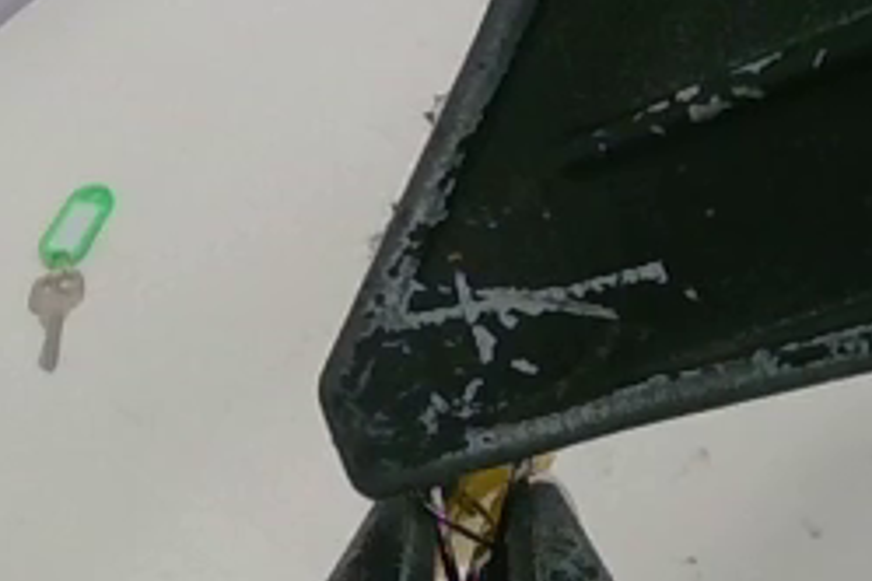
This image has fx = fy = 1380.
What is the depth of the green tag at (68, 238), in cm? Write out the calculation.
True size ~ 4.5 cm
Opposite edges: (50, 269), (98, 188)
Size in the image = sqrt((98 - 50)**2 + (269 - 188)**2) = 94 px
Distance from the camera = focal length * true size / size in the image = 1380 * 4.5 / 94 = 66.1 cm
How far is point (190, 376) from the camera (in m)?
0.565
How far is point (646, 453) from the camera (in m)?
0.500
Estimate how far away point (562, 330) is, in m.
0.122
